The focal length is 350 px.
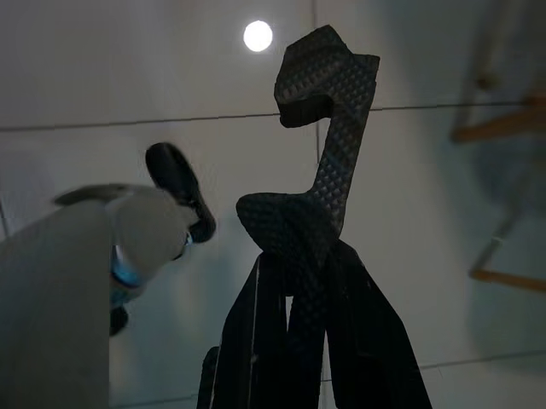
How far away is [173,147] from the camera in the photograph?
58.7 cm

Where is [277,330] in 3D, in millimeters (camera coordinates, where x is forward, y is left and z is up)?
(69, -1, -26)

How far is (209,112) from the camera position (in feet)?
1.984

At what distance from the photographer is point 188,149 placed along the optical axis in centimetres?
60.5

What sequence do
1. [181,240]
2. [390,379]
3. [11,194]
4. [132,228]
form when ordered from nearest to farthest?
[390,379]
[132,228]
[181,240]
[11,194]

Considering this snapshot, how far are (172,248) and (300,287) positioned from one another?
278mm

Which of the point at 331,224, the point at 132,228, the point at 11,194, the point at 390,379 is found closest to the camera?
the point at 390,379

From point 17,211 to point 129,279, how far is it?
0.432 meters

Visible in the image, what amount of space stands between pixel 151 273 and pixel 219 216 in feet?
1.103

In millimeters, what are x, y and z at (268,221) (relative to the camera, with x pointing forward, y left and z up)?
(92, 2, -6)

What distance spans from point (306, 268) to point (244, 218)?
0.026 metres

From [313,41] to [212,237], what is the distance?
1.798ft

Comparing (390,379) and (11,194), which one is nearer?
(390,379)

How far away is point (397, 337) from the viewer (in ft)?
0.231

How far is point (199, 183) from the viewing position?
24.16 inches

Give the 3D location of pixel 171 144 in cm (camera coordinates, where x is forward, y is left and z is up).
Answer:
(59.7, 17.9, 9.5)

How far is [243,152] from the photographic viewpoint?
621 millimetres

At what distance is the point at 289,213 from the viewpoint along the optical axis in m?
0.089

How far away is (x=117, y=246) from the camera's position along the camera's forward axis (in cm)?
25.2

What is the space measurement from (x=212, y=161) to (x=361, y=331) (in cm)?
57.0

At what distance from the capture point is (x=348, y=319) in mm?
70

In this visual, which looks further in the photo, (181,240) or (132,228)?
(181,240)

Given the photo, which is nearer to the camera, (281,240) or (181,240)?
(281,240)
